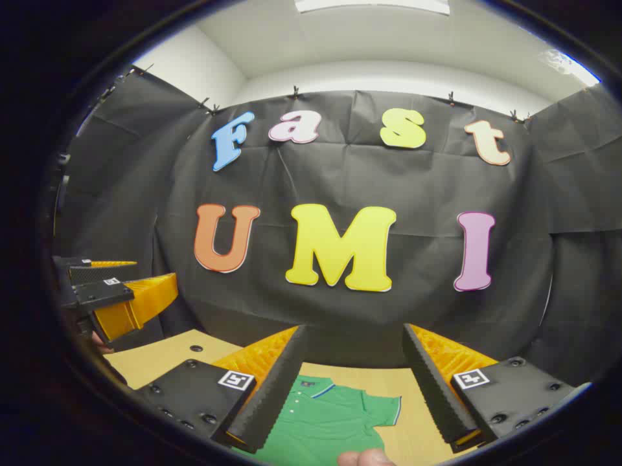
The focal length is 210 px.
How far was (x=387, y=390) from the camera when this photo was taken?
0.420 meters

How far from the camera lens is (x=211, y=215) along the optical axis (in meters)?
0.770

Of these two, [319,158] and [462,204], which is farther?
[319,158]

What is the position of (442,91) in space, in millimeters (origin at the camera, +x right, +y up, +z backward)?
(678, 948, -734)

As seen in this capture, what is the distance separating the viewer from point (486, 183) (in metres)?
0.564

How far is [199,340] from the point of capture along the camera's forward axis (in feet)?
2.074

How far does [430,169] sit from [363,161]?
26.0 cm

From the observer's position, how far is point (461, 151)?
2.060ft

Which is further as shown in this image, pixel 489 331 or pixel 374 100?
pixel 374 100

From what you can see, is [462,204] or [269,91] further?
[269,91]

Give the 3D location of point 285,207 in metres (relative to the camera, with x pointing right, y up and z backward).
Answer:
(-0.092, 0.102, -0.729)

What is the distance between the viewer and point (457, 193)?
1.957 ft

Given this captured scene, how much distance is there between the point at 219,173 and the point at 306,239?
52.0cm

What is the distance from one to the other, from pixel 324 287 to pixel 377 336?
0.258 m

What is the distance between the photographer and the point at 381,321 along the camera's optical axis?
575 millimetres

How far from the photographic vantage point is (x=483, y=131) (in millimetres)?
606

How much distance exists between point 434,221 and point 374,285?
0.312 metres

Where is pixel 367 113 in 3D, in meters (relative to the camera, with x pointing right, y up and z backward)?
(0.220, 0.608, -0.758)

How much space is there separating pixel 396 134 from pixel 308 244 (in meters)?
0.620

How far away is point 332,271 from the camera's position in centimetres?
64.5

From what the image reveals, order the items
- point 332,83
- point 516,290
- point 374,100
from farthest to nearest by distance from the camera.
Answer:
point 332,83 > point 374,100 > point 516,290

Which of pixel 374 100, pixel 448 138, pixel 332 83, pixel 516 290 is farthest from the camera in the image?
pixel 332 83

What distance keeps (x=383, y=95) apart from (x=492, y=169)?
2.145 ft
